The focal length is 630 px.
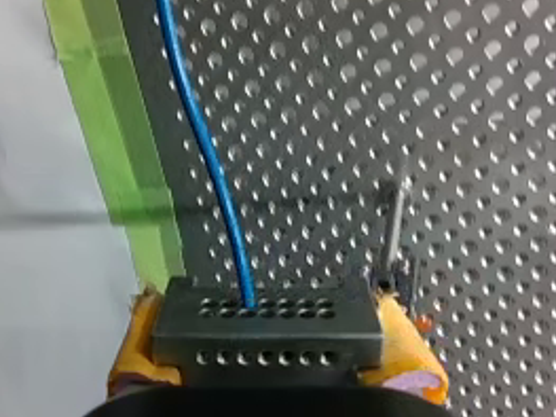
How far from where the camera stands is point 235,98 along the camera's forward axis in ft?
1.316

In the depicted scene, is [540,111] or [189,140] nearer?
[540,111]

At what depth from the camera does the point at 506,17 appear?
1.157 feet

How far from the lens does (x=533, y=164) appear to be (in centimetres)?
37.8

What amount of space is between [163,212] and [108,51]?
11.2 centimetres

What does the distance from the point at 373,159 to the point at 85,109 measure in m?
0.194

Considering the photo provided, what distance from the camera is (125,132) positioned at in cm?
42.6

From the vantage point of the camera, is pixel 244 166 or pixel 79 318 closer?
pixel 244 166

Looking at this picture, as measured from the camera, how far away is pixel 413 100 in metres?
0.379

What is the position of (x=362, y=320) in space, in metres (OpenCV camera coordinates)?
(0.016, 0.022, 0.122)

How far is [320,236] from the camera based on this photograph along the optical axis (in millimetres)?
425

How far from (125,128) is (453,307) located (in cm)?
24.9

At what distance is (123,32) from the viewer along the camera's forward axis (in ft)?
1.315

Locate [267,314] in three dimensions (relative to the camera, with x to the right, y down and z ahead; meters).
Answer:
(-0.002, 0.021, 0.125)

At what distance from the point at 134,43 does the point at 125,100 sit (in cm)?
3.7

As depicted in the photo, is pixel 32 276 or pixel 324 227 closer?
pixel 324 227

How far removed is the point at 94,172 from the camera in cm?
44.5

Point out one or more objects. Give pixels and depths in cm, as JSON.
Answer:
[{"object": "connector", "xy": [267, 331], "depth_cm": 11.8}]
